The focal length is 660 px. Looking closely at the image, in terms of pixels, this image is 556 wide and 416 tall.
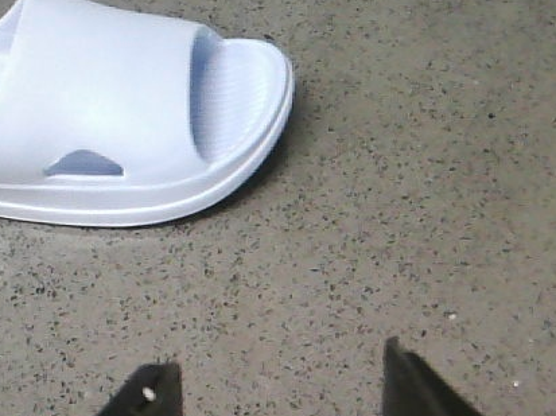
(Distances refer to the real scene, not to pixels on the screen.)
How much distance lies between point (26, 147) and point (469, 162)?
0.659 feet

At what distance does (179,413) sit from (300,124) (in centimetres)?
23.8

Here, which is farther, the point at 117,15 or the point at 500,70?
the point at 500,70

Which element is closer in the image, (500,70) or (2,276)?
(2,276)

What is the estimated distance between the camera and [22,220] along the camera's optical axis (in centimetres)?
28.9

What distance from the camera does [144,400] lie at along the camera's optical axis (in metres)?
0.10

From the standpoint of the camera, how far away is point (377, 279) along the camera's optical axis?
0.28 metres

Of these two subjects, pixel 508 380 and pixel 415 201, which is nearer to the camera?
pixel 508 380

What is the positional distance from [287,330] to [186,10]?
20.7 cm

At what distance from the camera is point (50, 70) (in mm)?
271

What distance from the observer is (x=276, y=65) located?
0.31 meters

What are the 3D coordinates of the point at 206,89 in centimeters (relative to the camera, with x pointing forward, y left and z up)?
(31.6, 3.4, 5.6)

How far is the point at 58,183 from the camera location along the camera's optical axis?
276 millimetres

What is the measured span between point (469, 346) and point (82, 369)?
152 mm

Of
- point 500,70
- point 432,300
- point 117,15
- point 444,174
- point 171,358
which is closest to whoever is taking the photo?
point 171,358

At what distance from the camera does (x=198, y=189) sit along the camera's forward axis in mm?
284

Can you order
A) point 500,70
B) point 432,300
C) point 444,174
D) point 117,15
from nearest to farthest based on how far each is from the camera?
point 432,300
point 117,15
point 444,174
point 500,70

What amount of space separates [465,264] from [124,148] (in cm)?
15.3

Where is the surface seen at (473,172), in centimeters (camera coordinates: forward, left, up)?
(31.9, -9.3, 1.7)

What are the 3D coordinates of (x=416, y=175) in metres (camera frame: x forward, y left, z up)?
(0.317, -0.066, 0.015)

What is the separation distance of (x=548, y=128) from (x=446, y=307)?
0.12 meters

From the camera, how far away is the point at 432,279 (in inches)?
11.14

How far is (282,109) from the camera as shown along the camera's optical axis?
29.9cm
